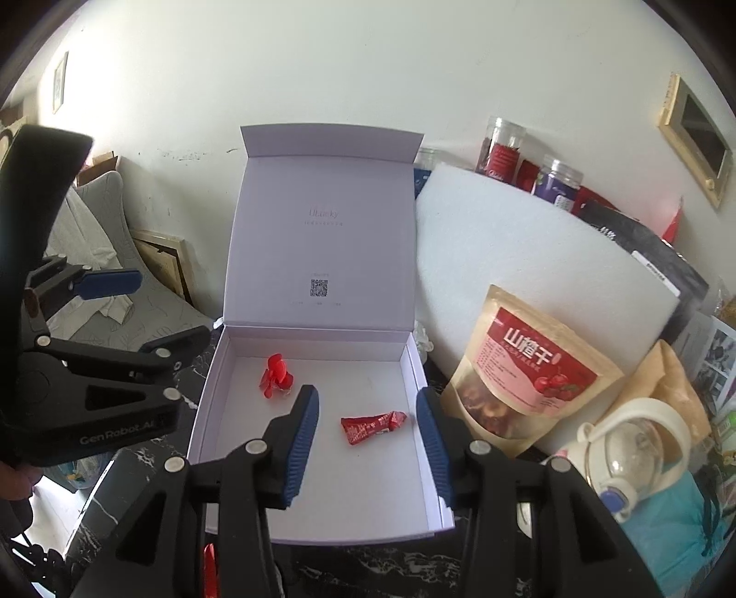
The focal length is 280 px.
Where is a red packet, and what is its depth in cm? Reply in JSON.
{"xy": [374, 426], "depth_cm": 28.0}
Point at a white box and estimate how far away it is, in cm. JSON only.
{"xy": [318, 460], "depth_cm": 25.7}
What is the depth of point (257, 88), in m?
0.39
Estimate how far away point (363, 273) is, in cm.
32.0
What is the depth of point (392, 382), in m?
0.34
